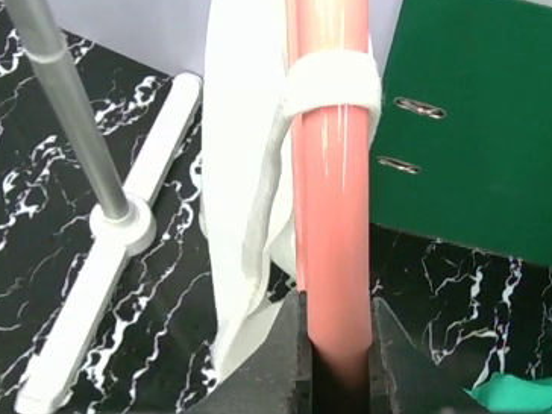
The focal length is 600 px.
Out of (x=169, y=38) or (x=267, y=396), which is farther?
(x=169, y=38)

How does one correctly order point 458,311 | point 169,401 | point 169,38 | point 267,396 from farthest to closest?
point 169,38 → point 458,311 → point 169,401 → point 267,396

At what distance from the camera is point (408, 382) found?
8.5 cm

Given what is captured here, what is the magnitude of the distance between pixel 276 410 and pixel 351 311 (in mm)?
31

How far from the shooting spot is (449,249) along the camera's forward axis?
0.60 metres

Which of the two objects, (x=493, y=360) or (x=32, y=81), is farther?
(x=32, y=81)

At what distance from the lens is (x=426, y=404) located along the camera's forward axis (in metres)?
0.08

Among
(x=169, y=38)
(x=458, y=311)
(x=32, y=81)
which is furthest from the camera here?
(x=32, y=81)

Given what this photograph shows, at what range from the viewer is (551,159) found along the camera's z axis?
1.453ft

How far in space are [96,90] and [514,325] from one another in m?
0.51

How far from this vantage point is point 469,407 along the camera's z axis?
0.07 meters

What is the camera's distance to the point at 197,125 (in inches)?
26.24

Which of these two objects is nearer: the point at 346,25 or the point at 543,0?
the point at 346,25

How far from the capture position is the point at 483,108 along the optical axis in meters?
0.42

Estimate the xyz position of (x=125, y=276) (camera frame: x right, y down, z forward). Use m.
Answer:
(-0.142, 0.067, 0.584)

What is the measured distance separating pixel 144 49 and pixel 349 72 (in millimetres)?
625

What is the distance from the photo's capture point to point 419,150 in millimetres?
484

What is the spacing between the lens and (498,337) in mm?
557

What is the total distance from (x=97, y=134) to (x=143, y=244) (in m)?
0.15

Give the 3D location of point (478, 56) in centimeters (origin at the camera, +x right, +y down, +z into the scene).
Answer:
(13.2, -9.8, 37.9)

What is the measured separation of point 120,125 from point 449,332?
16.09 inches

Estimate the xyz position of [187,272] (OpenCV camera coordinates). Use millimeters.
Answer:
(-84, 63, 587)

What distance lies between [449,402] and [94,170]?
1.439 feet
